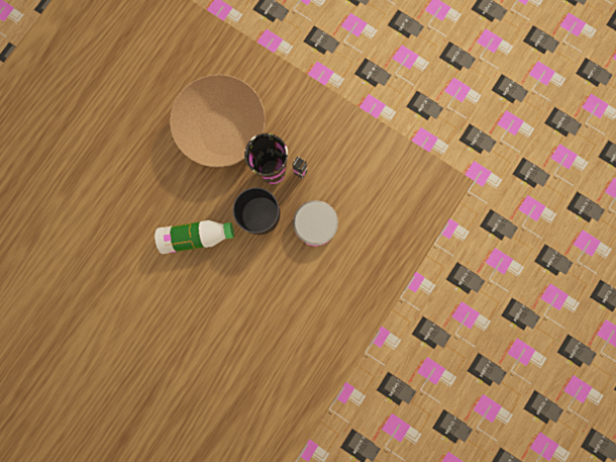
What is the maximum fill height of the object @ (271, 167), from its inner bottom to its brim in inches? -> 4.3 inches
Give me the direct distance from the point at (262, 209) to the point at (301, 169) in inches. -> 4.7 inches
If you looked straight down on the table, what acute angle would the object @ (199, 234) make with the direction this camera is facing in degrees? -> 86 degrees
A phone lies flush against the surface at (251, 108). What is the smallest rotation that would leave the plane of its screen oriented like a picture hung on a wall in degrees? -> 42 degrees
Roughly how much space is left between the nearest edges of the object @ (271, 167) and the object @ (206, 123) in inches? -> 0.4 inches
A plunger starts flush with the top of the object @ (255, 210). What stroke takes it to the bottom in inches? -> 2.6 inches
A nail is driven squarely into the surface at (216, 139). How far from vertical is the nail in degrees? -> 0 degrees
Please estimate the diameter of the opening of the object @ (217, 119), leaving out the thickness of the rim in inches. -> 6.8 inches
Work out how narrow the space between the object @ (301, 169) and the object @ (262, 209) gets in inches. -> 2.6 inches
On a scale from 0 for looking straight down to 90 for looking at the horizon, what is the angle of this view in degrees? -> 6 degrees
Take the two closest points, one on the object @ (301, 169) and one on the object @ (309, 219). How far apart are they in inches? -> 2.0 inches
